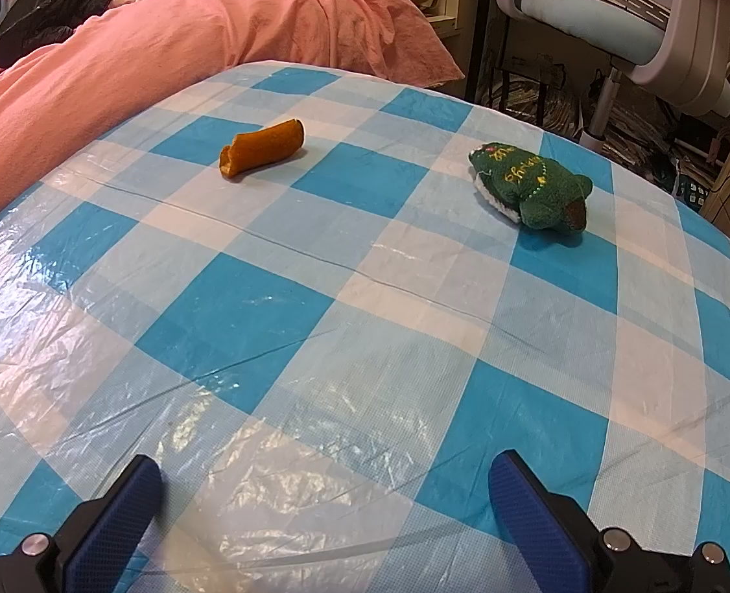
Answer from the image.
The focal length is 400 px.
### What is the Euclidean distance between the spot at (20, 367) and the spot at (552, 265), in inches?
9.4 inches

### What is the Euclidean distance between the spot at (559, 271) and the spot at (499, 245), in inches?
1.2 inches

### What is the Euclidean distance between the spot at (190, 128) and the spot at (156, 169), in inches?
2.1 inches

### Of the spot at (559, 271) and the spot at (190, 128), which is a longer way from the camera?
the spot at (190, 128)

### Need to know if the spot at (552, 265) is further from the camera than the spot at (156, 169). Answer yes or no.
no

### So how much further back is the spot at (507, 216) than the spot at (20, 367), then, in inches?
3.0 inches

